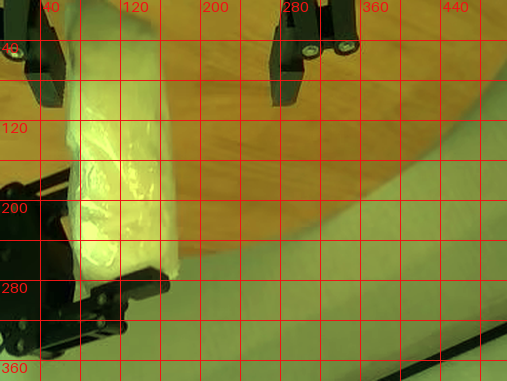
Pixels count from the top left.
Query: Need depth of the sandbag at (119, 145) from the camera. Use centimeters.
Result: 19.0
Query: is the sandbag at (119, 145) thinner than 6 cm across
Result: Yes
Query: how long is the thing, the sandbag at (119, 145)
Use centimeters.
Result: 10.4
